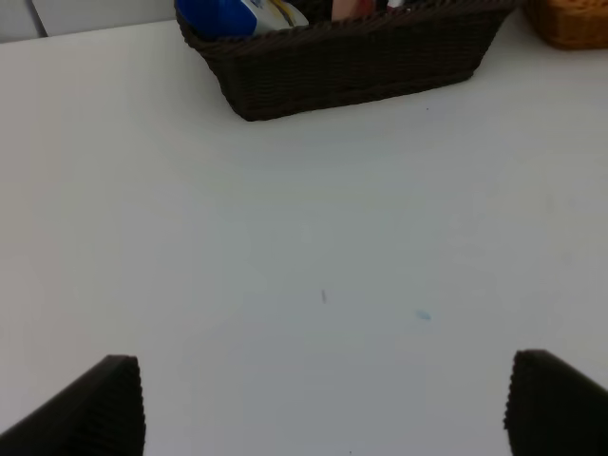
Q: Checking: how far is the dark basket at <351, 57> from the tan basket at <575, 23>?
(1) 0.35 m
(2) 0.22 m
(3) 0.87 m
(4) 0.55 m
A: 2
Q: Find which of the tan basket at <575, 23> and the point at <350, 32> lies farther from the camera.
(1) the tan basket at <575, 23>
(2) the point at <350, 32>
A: 1
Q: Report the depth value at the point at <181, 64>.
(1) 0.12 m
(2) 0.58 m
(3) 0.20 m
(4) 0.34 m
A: 2
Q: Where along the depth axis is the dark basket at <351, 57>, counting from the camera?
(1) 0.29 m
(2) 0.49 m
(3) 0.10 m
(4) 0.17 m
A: 2
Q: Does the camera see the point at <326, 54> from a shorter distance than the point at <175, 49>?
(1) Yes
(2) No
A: 1
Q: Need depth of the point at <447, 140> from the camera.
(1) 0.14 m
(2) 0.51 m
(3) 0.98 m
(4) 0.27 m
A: 2
